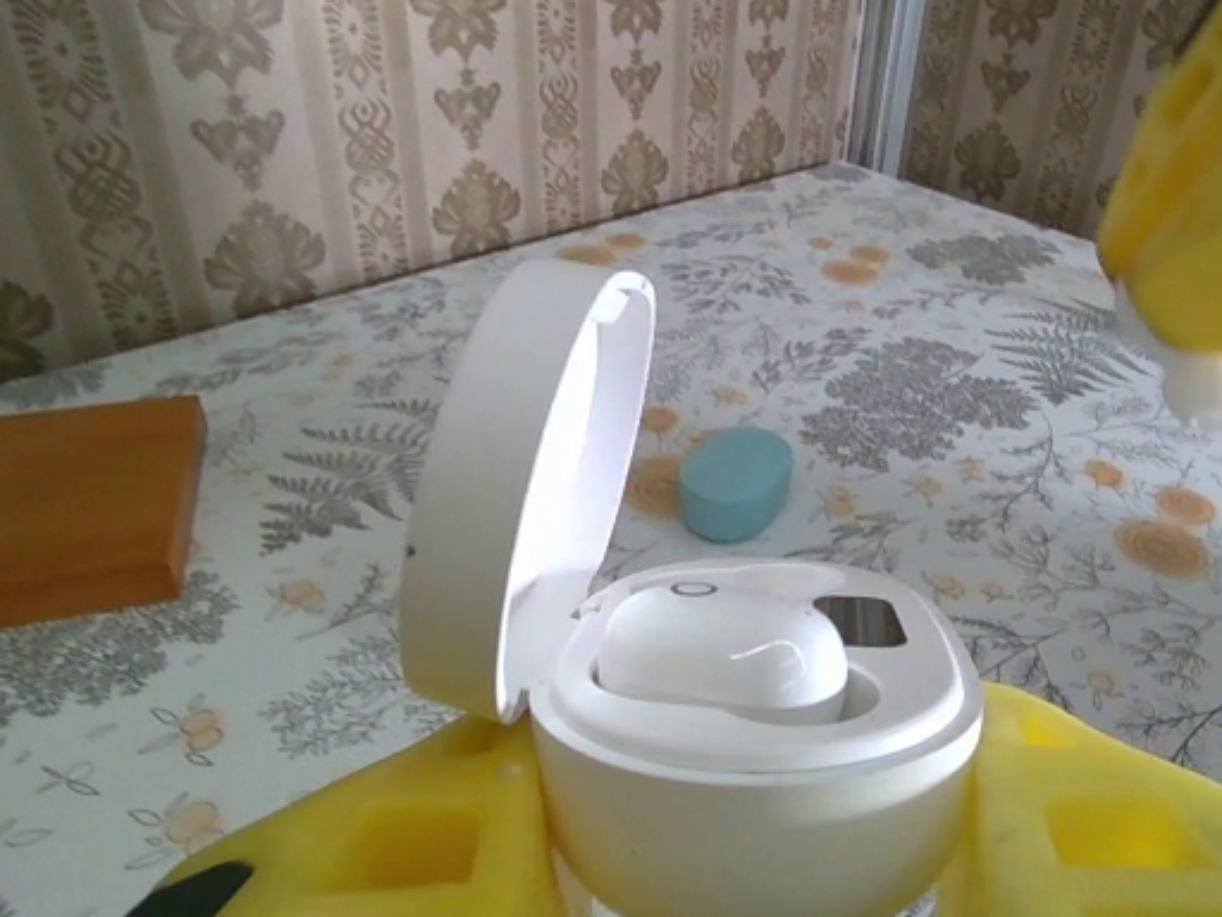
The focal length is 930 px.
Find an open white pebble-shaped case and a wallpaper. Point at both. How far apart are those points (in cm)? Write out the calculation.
Open white pebble-shaped case: pixel (531, 478), depth ~ 6.3 cm
Wallpaper: pixel (332, 48), depth ~ 51.7 cm
Difference in the image plane ~ 30.0 cm
Depth difference = 51.7 - 6.3 = 45.4 cm
Total distance = sqrt(difference in the image plane**2 + depth difference**2) = sqrt(30.0**2 + 45.4**2) = 54.4 cm
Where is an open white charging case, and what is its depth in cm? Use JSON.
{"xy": [767, 813], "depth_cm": 6.4}
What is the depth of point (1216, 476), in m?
0.459
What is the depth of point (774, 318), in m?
0.575
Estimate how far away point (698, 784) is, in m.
0.064
